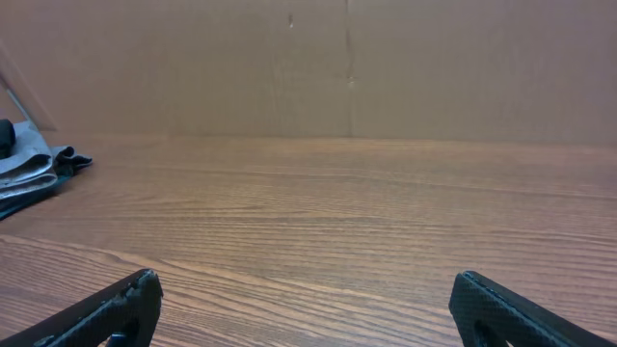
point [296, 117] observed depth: 63.9 centimeters
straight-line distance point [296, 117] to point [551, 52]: 43.4 centimeters
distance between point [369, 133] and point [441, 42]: 19.8 centimeters
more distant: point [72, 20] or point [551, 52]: point [72, 20]
